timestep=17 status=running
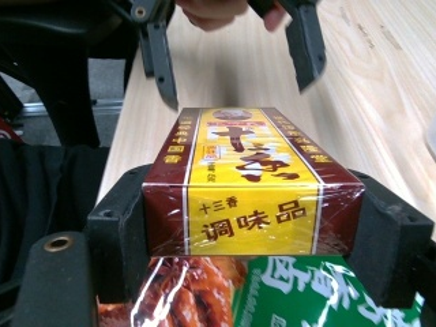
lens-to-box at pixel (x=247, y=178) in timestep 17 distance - 3 inches
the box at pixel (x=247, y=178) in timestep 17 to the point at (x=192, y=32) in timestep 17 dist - 13 inches
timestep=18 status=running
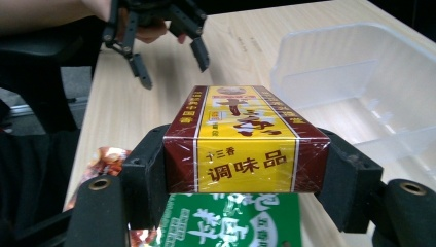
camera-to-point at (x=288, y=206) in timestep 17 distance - 3 inches
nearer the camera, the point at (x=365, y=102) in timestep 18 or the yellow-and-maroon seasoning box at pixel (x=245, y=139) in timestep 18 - the yellow-and-maroon seasoning box at pixel (x=245, y=139) in timestep 18
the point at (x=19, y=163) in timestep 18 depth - 12 inches
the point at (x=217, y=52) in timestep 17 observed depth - 13 inches
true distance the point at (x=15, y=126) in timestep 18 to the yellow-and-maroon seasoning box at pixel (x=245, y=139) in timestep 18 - 62 inches
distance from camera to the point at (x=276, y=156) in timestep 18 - 3 inches
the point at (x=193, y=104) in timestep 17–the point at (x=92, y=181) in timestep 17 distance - 5 inches
